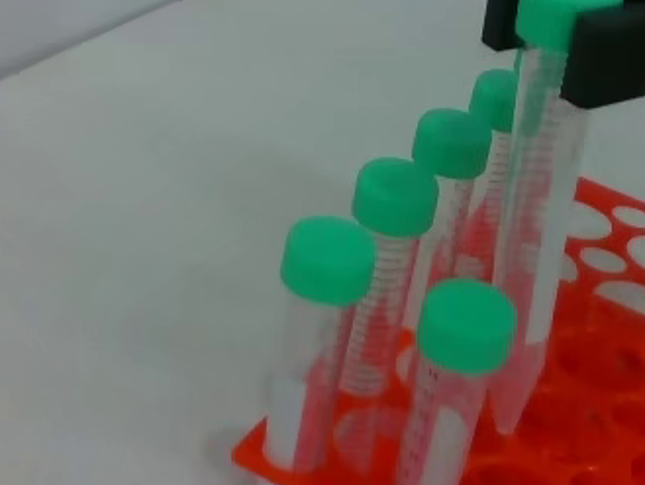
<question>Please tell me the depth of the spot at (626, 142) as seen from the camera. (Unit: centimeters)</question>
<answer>I'd say 58.5 centimeters.</answer>
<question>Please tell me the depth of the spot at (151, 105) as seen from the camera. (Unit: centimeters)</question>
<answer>I'd say 54.2 centimeters.</answer>
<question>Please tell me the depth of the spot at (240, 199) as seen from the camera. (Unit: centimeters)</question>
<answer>I'd say 48.9 centimeters.</answer>
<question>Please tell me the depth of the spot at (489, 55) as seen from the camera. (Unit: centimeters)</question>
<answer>I'd say 64.6 centimeters.</answer>
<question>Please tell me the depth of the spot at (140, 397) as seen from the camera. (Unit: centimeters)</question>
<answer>I'd say 38.3 centimeters.</answer>
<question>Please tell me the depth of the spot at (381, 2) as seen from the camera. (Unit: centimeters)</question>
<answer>I'd say 68.4 centimeters.</answer>
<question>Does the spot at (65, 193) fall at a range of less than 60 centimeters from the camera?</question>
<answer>yep</answer>
